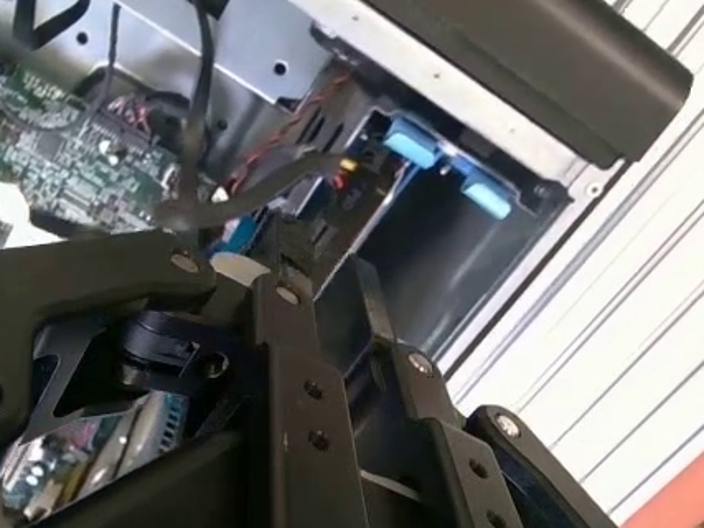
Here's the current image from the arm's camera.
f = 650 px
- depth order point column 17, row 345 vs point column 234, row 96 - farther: point column 234, row 96
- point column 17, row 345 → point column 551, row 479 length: 3.3in
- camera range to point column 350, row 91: 9.9in
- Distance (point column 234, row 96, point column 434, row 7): 7.1in
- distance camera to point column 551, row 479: 4.2in
